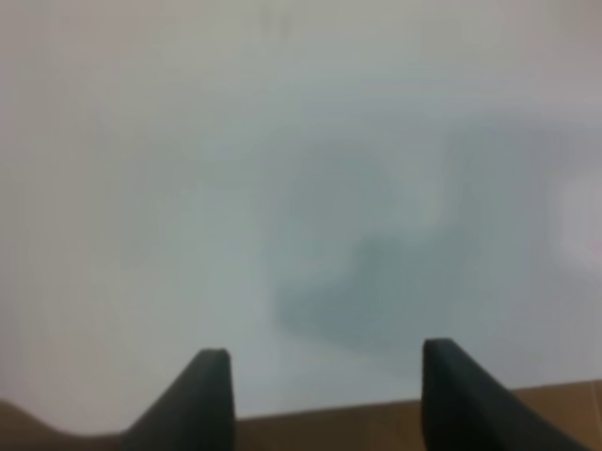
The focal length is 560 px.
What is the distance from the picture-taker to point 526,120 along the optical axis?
328 millimetres

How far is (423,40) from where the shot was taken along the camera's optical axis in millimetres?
338

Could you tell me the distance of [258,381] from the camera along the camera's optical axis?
0.980 ft

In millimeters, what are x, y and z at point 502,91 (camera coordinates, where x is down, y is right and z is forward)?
(-80, 118, 332)

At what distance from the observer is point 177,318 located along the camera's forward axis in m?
0.306

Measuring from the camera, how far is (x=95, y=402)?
0.297 meters

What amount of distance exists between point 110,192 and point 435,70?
0.656ft

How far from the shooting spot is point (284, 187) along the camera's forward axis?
321 millimetres

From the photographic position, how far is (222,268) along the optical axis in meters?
0.312

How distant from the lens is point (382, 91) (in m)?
0.332

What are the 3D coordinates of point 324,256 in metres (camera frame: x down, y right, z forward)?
(0.016, 0.014, 0.313)

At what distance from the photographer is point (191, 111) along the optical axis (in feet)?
1.079

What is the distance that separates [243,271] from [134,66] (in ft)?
0.449

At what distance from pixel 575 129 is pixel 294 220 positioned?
6.65 inches

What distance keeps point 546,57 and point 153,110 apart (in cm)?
23.1

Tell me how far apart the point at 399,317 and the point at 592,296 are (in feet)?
0.341

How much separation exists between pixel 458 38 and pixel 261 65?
118mm

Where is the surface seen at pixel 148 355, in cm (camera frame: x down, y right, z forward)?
(6.7, -8.0, 30.2)
